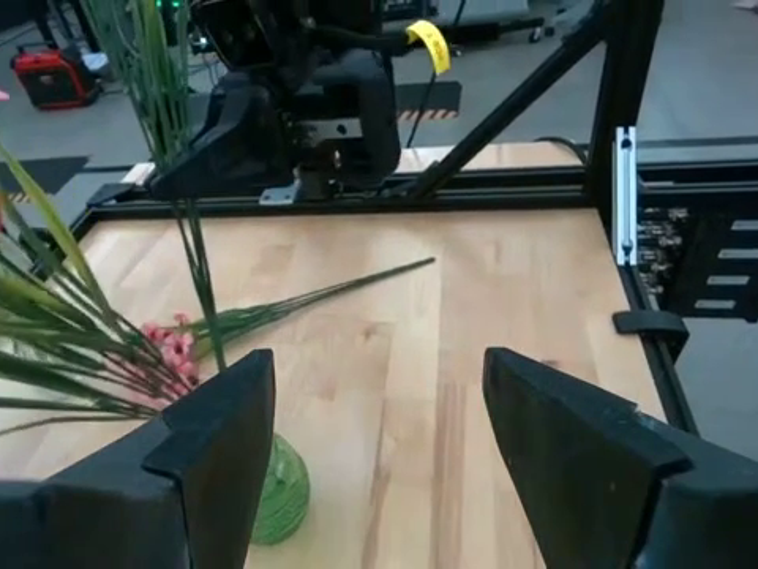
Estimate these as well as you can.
Could you tell me how far to the left or right the green vase seen at (285, 498) is from the fingers?
A) 4.2cm to the left B) 4.2cm to the right
A
How far must you still advance to be level with the green vase seen at (285, 498)?
A) 19.0cm B) 37.9cm C) 4.8cm D) 9.5cm
A
